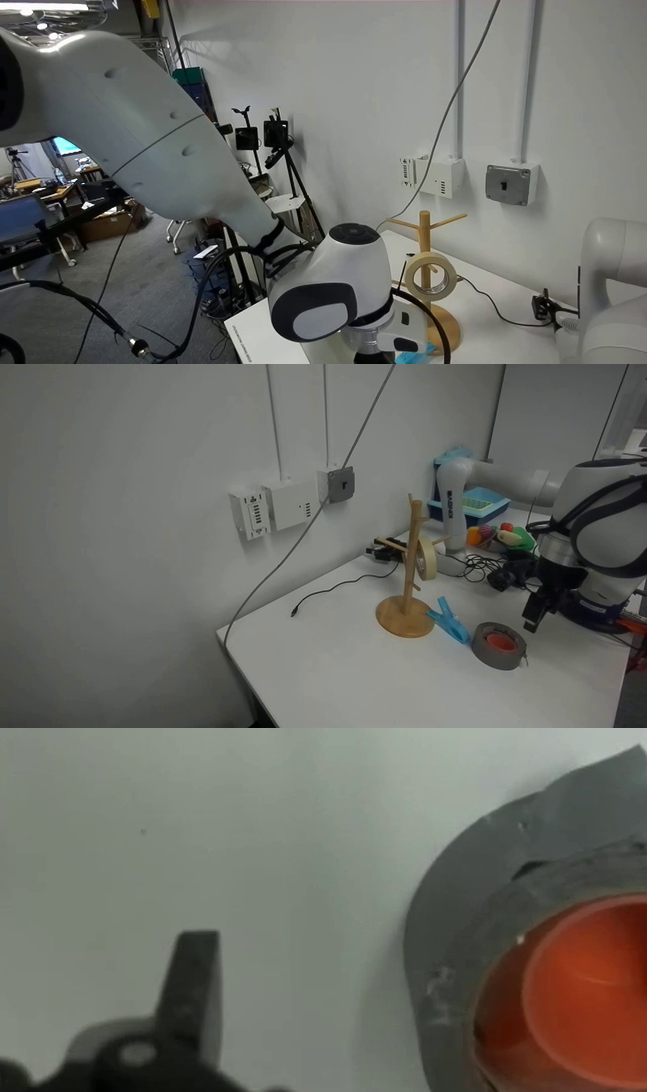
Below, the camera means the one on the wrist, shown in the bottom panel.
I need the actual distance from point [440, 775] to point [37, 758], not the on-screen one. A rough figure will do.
116 mm
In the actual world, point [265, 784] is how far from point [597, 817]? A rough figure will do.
92 mm
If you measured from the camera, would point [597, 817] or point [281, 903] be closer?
point [597, 817]
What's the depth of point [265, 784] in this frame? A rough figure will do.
259 mm
